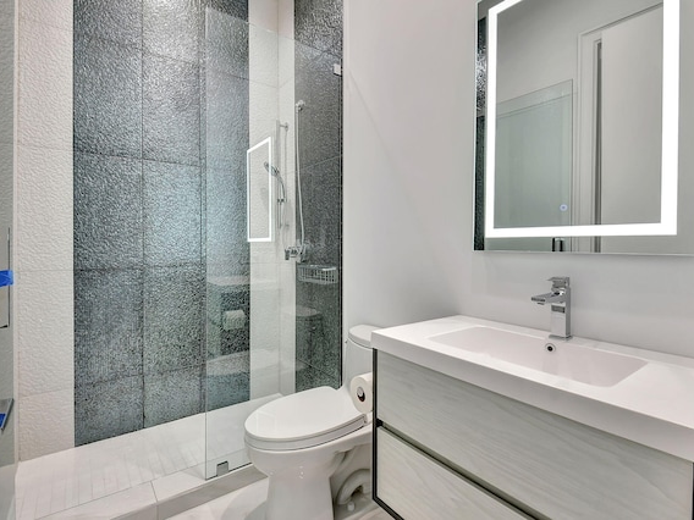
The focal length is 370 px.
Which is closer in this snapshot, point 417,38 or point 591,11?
point 591,11

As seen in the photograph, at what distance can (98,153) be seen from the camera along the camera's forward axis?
1825 millimetres

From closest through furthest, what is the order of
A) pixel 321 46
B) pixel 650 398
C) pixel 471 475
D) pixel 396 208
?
pixel 650 398, pixel 471 475, pixel 396 208, pixel 321 46

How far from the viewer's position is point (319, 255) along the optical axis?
1992mm

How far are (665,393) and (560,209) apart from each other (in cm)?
59

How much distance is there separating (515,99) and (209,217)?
133 cm

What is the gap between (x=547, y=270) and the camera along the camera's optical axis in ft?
3.66

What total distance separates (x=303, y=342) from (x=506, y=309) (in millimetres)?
1127

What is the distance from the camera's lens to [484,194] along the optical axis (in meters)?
1.27

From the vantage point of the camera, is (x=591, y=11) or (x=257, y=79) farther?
(x=257, y=79)

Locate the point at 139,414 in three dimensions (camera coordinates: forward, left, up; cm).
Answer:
(195, 112, -84)

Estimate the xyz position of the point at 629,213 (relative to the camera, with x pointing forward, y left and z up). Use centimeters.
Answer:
(96, -72, 12)

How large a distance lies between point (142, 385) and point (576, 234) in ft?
6.92

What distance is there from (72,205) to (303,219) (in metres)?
1.14

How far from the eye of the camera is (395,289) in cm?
164

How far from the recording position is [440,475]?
872 mm

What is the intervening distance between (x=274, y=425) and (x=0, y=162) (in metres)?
1.24

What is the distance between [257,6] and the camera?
2.31 m

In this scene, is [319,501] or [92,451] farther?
[92,451]

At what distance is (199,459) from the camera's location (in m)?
1.76

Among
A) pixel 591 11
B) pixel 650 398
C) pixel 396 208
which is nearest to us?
pixel 650 398

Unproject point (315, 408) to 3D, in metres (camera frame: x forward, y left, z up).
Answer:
(1.51, 0.13, -0.61)

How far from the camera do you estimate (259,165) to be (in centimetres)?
184
